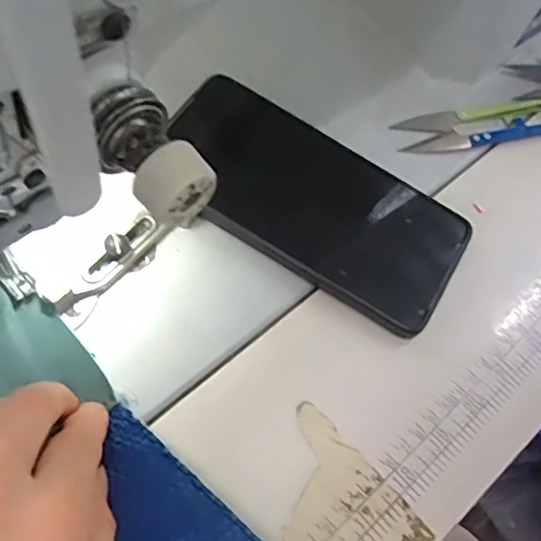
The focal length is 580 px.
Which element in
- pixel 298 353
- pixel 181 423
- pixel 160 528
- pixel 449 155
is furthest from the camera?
pixel 449 155

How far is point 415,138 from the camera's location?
1.149 ft

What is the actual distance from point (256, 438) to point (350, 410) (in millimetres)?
46

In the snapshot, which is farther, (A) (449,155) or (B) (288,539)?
(A) (449,155)

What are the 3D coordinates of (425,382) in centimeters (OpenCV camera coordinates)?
(7.4, 5.5, 27.4)

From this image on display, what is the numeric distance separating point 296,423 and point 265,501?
3.7cm

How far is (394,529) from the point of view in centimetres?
24.1

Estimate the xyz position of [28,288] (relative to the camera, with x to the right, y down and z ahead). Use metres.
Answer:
(-0.109, 0.009, 0.261)

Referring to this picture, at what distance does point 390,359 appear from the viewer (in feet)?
0.908

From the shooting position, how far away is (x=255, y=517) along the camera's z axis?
23.4cm

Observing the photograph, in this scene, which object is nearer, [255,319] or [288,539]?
[288,539]

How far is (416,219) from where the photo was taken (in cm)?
30.2

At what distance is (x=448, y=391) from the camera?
10.75 inches

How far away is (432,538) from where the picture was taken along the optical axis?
24.1cm

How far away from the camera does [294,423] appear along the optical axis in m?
0.256

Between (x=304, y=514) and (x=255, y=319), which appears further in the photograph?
(x=255, y=319)

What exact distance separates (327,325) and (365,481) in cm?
7.5

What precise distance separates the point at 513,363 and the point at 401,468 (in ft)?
0.272

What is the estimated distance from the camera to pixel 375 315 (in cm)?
28.0

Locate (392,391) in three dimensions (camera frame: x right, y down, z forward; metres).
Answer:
(0.058, 0.058, 0.270)

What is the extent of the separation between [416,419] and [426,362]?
2.9cm

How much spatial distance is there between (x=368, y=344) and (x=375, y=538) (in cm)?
8.9

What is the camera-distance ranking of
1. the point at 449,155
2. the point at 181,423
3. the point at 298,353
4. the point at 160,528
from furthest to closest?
the point at 449,155 > the point at 298,353 > the point at 181,423 > the point at 160,528
